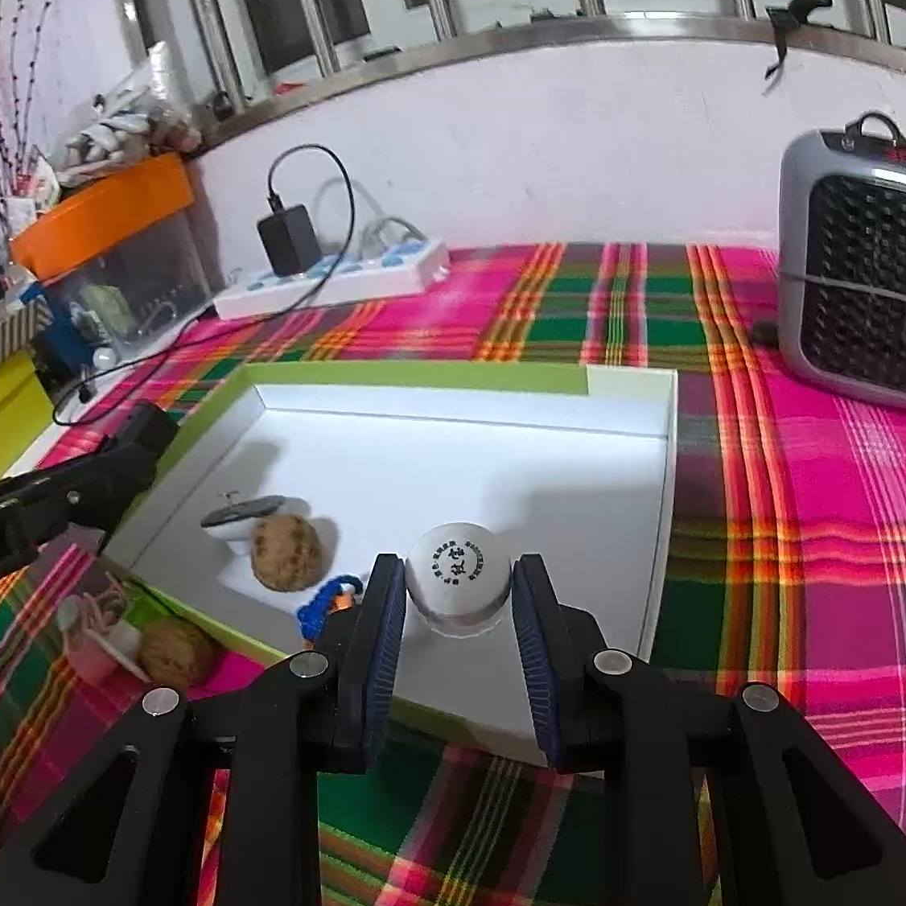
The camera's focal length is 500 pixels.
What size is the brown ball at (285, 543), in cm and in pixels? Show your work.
Real size ≈ 3.0 cm
Endpoints: (280, 514), (293, 591)
Apparent size = √((293 - 280)² + (591 - 514)²) = 78 px
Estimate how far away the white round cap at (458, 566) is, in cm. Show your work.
Real size ≈ 2.9 cm
Endpoints: (458, 523), (458, 637)
Apparent size = 637 - 523 = 114 px
Distance = focal length × real size / apparent size = 500 × 2.9 / 114 = 12.7 cm
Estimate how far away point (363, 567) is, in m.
0.188
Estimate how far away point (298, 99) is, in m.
0.425
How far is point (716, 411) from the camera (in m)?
0.214
